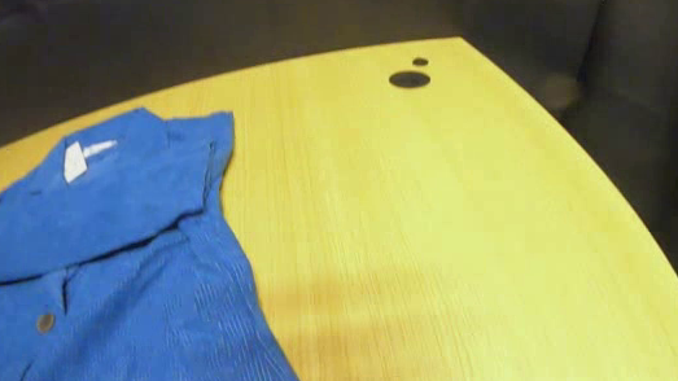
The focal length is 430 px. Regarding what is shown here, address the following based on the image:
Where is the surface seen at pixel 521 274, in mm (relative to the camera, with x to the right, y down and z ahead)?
(148, 70, 305)

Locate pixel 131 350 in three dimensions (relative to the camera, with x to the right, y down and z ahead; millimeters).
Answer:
(-160, 138, 271)

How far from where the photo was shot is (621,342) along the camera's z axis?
243 millimetres

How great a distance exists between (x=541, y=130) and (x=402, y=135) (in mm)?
170

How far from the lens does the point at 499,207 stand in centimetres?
36.3

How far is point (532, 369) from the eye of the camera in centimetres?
24.1

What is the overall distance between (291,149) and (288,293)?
0.686ft

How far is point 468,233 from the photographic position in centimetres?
34.3

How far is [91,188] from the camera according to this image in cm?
45.0

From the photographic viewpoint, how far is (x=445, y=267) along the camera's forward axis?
31.9 cm

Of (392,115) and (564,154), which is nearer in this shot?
(564,154)

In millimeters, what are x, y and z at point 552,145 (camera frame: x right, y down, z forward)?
(242, -65, 426)

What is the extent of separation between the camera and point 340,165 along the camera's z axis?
1.423 ft

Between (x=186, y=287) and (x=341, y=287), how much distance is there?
128 mm

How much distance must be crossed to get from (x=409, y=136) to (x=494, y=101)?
0.147m

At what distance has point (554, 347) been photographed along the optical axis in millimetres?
251

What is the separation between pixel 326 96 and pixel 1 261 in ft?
1.554

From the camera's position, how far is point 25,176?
509 mm

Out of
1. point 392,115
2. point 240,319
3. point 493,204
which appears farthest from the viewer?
point 392,115

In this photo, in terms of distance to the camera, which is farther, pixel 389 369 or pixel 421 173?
pixel 421 173

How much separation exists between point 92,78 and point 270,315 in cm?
57.2

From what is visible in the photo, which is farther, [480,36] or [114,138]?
[480,36]

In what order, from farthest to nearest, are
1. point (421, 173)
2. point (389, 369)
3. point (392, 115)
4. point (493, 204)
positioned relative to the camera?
1. point (392, 115)
2. point (421, 173)
3. point (493, 204)
4. point (389, 369)
